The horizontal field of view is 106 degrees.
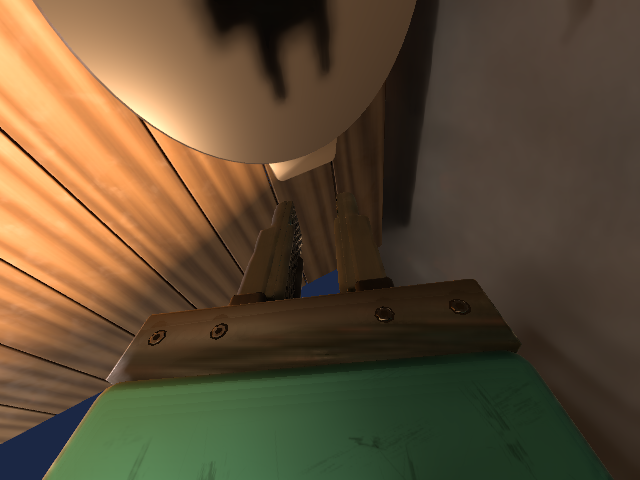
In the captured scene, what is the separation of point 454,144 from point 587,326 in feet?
1.512

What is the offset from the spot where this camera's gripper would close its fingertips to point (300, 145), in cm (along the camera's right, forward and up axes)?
(-1.8, 8.2, 7.7)

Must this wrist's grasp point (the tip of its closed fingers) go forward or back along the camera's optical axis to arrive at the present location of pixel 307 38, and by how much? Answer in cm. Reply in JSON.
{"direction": "forward", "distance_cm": 2.8}

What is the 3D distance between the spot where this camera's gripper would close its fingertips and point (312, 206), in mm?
467

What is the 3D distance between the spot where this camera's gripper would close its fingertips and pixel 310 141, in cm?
11.7

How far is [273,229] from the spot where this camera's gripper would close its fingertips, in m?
0.040

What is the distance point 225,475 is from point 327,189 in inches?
23.12

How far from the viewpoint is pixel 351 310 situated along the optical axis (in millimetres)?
63

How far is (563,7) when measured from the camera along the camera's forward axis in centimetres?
33.1

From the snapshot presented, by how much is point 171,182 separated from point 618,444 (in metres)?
1.077

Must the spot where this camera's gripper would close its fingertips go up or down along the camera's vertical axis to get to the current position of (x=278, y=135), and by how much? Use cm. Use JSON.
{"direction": "up", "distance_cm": 7.9}

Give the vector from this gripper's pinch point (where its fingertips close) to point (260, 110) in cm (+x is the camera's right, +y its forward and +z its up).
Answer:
(-4.7, 4.5, 9.1)

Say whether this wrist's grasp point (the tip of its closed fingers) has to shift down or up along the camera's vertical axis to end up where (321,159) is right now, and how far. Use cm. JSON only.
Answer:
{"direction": "up", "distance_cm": 7.2}

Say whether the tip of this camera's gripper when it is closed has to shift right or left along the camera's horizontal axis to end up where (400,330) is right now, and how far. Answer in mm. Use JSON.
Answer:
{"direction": "right", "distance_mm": 20}

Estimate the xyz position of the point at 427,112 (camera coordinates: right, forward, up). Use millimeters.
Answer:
(267, 604, 317)

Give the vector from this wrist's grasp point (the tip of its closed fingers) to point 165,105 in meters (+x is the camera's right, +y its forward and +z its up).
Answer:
(-0.106, 0.015, 0.078)

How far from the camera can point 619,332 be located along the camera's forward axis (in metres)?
0.439

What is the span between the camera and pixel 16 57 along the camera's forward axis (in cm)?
28.1

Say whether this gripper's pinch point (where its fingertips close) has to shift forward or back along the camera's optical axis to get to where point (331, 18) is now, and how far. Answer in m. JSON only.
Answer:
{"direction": "forward", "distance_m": 0.027}

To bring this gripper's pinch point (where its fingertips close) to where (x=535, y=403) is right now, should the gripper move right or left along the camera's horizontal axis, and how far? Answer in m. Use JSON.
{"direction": "right", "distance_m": 0.037}
